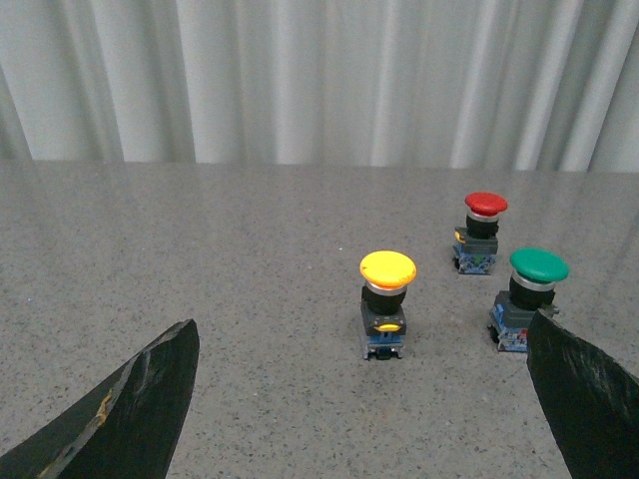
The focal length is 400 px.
Taking horizontal pixel position as a number rising toward the right, does the green-capped button at column 537, row 264 score lower than the yellow button at column 389, row 269?
No
From the middle of the image, which direction, right or left, should a sideways sweep go so that it meets the red-capped button at column 484, row 204 on its way to the border?
Right
To help someone find the green-capped button at column 537, row 264, should I tell them to look right of the yellow button at column 389, row 269 in the image?
Yes
Which half of the frame is the worse place to drop a tool that must not touch the red-capped button at column 484, row 204, left or right?
Right
